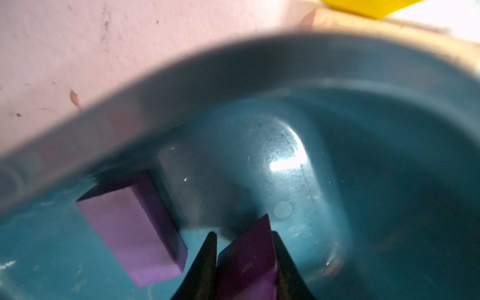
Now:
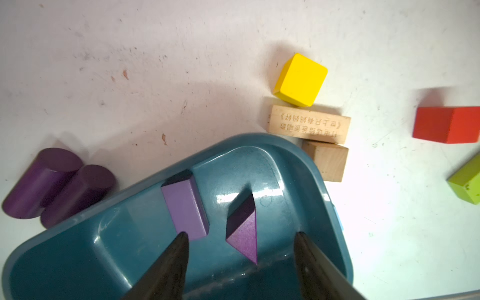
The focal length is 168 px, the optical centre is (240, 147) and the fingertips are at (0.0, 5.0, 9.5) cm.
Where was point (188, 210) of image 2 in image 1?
[139, 239]
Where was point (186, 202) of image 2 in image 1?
[133, 225]
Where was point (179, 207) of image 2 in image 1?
[121, 235]
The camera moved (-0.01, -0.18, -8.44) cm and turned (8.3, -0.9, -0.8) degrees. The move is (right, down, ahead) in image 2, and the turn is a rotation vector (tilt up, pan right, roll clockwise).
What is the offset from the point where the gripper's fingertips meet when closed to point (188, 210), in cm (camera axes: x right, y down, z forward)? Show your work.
Same point in image 1: (139, 239)
Lens distortion: small
Without the rotation = (139, 239) rotated by (-8.3, 0.9, 0.8) degrees = (131, 271)
Disparity in y = 271 - 210 = 61 px
Pixels from centre = 271 - 147 = 124 px
Depth = (focal length · move down - pixels from centre · move ahead) / disparity = (168 · (-0.18) - 124 · (-8.44)) / 61 = (-30.24 - (-1046.56)) / 61 = 1016.32 / 61 = 16.7 cm
Right of the camera ≈ -5.2 cm
Down from the camera ≈ 5.9 cm
From the fingertips = (right, down, depth) - fingertips = (-5.2, 5.9, 16.7) - (0.0, 5.0, 9.5) = (-5.2, 0.9, 7.2) cm
Between the fingers? no
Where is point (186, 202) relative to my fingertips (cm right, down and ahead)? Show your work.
Same point in image 1: (133, 225)
Lens distortion: small
Without the rotation = (133, 225) rotated by (-8.3, 0.9, 0.8) degrees = (127, 254)
Disparity in x = 127 - 186 = -59 px
Pixels from centre = 127 - 240 = -113 px
Depth = (focal length · move right - pixels from centre · move ahead) / disparity = (168 · (-0.01) - (-113) · (-8.44)) / (-59) = (-1.68 - 953.72) / (-59) = -955.4 / (-59) = 16.2 cm
Right of the camera ≈ -5.3 cm
Down from the camera ≈ 5.0 cm
From the fingertips = (right, down, depth) - fingertips = (-5.3, 5.0, 16.2) - (0.0, 5.0, 9.5) = (-5.3, 0.0, 6.7) cm
Between the fingers? no
